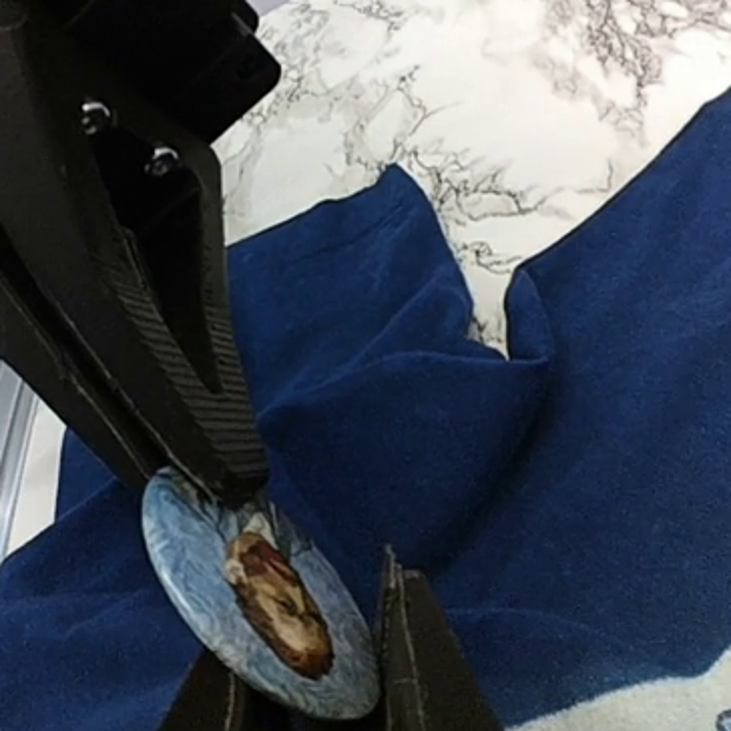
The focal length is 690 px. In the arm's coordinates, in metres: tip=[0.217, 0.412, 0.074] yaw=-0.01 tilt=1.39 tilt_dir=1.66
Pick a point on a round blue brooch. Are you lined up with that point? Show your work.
Round blue brooch: at (260, 605)
Going straight down, the gripper lands at: (306, 619)
Gap right in the image ~ 0.004 m
Gap up in the image ~ -0.006 m (measured parallel to the ground, though from here the point appears above the landing spot)
Image right, in the arm's axes = (cos(yaw), sin(yaw)) = (cos(-0.01), sin(-0.01)) = (1.000, -0.010)
Image up, in the arm's axes = (-sin(yaw), cos(yaw)) = (0.010, 1.000)
Move = gap right * image right + gap up * image up = 0.004 * (1.000, -0.010) + (-0.006) * (0.010, 1.000) = (0.004, -0.006) m
New position = tip + move = (0.217, 0.412) + (0.004, -0.006) = (0.221, 0.406) m
Distance to move = sqrt(0.004**2 + (-0.006)**2) = 0.007 m
Lined up (within 0.02 m)? 0.007 < 0.02, so yes
